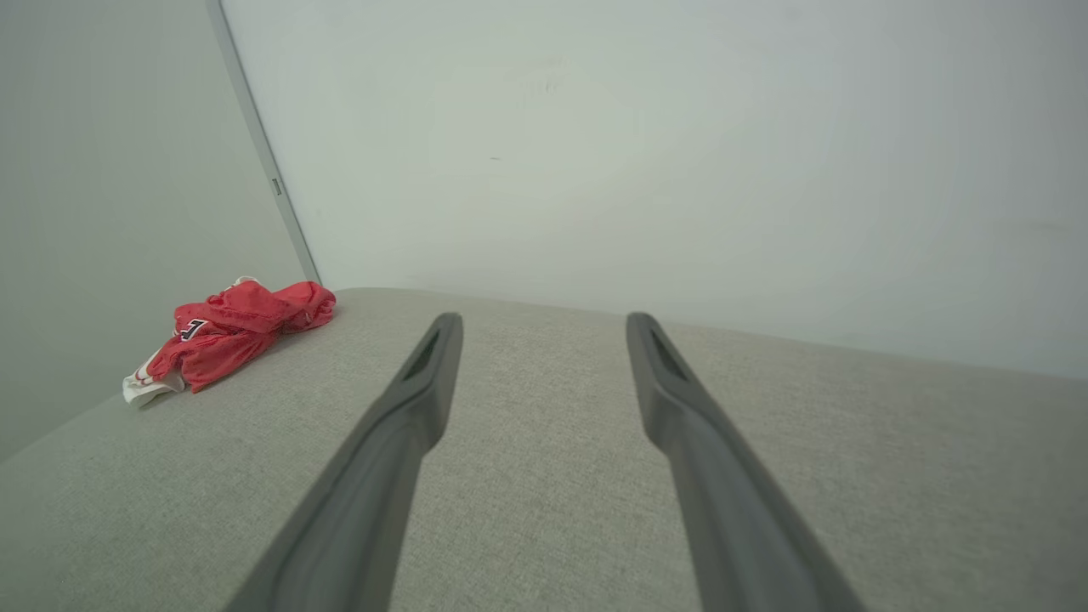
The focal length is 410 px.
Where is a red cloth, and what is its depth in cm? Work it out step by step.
Position in the image: (228, 325)
Opposite edges: (219, 294), (254, 358)
Apparent span = √((254 − 219)² + (358 − 294)²) = 73 px
Actual span ≈ 8.0 cm
Distance from the camera = focal length × actual span / apparent span = 410 × 8.0 / 73 = 44.9 cm
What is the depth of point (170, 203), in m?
0.776
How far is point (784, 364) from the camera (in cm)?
34.7
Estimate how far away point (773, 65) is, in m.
0.450
